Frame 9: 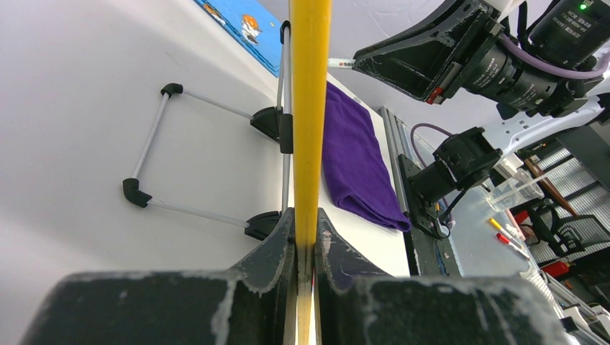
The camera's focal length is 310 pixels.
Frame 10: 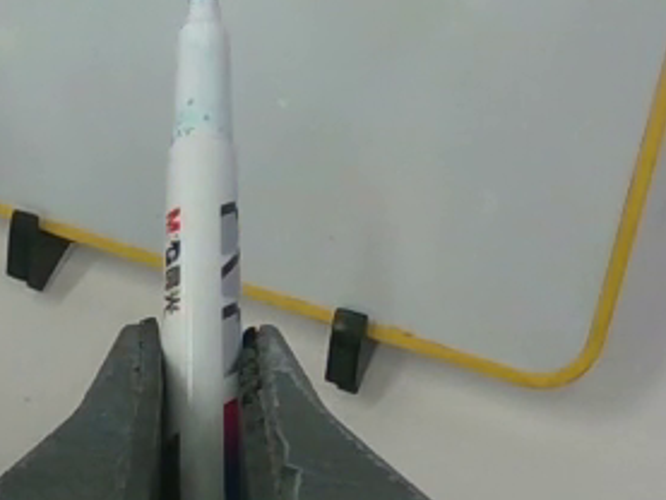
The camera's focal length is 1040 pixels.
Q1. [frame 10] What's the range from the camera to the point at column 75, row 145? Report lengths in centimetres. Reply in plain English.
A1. It's 44.3cm away.

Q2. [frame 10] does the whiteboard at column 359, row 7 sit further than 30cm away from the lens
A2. yes

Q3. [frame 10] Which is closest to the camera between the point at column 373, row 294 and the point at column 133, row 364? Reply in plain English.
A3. Going with the point at column 133, row 364.

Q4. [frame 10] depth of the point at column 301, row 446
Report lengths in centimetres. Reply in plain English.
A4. That's 9.8cm.

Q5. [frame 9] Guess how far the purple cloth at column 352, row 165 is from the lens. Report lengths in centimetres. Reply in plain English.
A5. Looks like 45.5cm.

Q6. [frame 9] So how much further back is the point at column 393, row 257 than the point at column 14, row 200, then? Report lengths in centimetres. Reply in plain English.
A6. About 23.2cm further away.

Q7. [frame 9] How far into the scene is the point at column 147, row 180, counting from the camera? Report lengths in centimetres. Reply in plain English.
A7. Its depth is about 24.9cm.

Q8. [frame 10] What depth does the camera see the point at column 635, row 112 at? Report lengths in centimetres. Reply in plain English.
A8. About 36.0cm from the camera.

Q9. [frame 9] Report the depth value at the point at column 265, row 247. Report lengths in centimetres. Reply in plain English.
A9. Close to 9.4cm.

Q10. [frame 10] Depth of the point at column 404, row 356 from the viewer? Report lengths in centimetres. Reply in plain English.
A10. The camera is 44.1cm from the point at column 404, row 356.

